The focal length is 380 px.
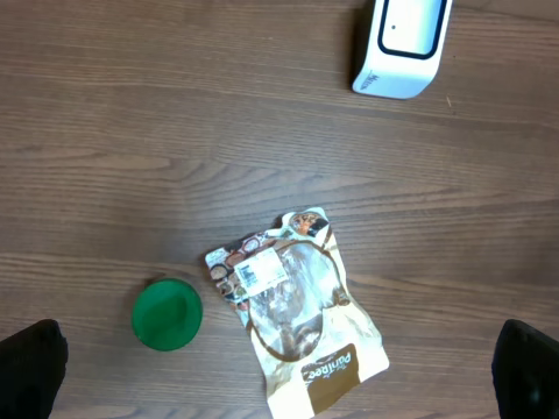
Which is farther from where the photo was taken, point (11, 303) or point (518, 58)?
point (518, 58)

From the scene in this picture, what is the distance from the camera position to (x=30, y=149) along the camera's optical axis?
0.415 m

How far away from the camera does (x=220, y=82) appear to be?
464mm

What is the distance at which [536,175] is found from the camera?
0.534 meters

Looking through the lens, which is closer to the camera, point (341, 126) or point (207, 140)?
point (207, 140)

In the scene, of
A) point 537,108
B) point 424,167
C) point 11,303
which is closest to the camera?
point 11,303

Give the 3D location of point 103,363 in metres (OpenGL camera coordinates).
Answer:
(-0.198, -0.173, -0.411)

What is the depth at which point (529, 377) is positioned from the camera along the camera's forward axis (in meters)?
0.083

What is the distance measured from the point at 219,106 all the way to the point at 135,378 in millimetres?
333

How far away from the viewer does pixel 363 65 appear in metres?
0.446

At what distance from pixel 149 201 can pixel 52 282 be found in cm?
13.9

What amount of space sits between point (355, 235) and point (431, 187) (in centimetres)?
12.2

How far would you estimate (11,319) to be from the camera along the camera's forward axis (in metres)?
0.396

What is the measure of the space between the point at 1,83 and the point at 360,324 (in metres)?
0.503

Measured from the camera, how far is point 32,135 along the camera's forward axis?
0.417 m

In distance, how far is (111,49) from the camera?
0.443m

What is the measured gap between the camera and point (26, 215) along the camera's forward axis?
40.8 cm

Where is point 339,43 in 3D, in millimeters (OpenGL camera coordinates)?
(78, 217, -498)

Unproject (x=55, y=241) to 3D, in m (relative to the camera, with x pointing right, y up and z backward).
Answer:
(-0.253, -0.036, -0.412)

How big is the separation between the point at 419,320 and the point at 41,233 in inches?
18.31

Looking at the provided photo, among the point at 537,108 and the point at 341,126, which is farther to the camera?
the point at 537,108

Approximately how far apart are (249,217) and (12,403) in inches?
15.15

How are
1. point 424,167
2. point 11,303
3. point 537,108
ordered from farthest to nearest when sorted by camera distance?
point 537,108
point 424,167
point 11,303
